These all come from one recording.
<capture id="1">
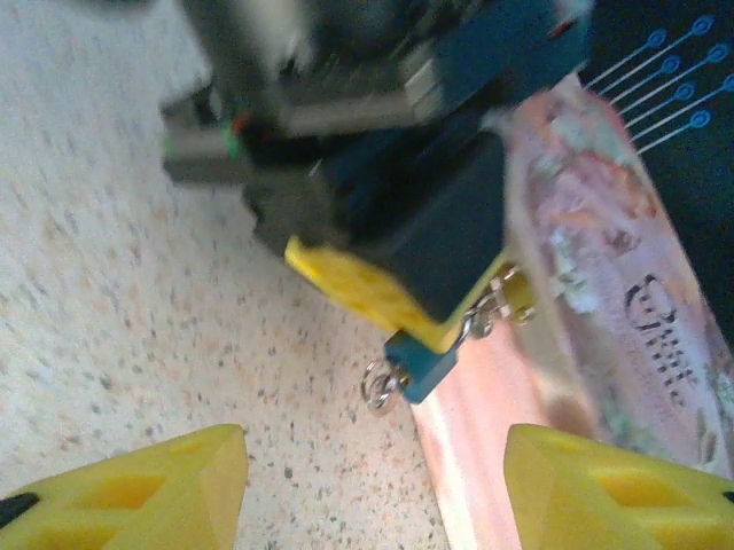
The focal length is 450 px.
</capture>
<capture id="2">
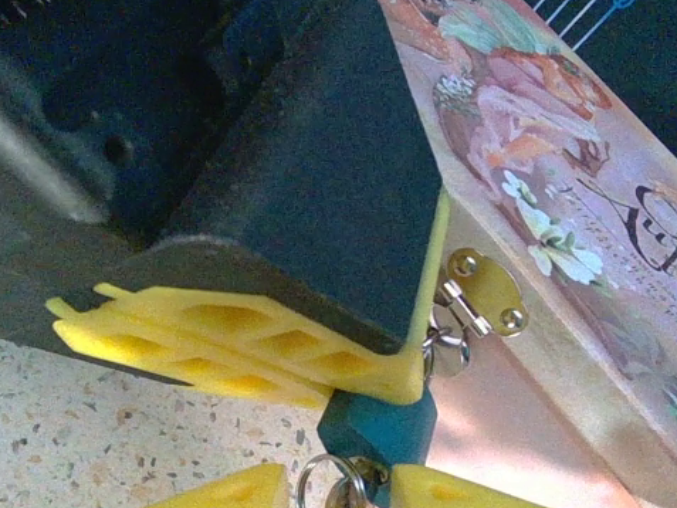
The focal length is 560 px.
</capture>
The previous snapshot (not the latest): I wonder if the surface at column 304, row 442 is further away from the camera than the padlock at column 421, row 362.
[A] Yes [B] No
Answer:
[A] Yes
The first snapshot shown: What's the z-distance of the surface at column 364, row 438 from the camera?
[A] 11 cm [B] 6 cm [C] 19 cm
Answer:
[C] 19 cm
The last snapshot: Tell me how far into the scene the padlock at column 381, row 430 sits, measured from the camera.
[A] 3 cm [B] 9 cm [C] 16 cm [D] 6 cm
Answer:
[B] 9 cm
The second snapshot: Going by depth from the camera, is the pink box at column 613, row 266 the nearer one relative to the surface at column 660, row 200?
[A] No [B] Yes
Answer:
[B] Yes
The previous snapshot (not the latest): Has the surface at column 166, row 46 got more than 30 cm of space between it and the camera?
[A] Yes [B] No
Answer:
[B] No
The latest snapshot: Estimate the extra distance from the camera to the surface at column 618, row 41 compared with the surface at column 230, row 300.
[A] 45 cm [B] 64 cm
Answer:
[A] 45 cm
